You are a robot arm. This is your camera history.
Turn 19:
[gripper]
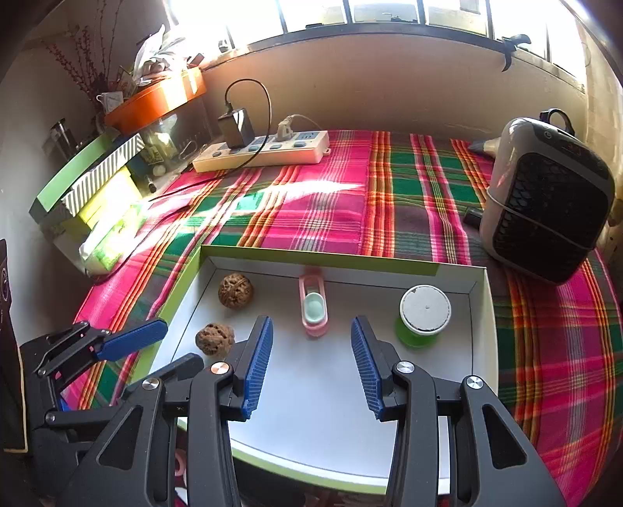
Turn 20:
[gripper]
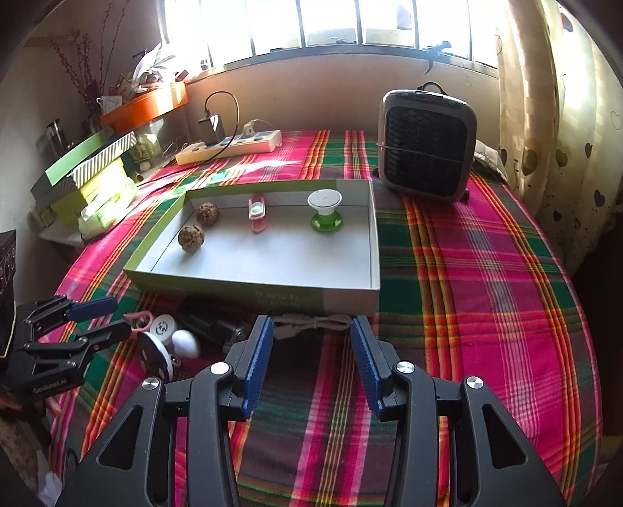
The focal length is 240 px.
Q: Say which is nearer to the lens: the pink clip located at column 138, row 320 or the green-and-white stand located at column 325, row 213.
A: The pink clip is closest.
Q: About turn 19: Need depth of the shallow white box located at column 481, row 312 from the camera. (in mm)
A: The depth is 132 millimetres.
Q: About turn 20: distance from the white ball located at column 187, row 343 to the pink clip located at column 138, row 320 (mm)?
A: My estimate is 70 millimetres.
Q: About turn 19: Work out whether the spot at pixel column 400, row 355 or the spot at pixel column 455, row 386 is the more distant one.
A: It's the spot at pixel column 400, row 355.
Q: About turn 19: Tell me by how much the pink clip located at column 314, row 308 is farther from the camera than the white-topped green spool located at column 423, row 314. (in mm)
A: Something like 28 millimetres.
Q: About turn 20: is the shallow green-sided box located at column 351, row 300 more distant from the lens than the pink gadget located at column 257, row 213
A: No.
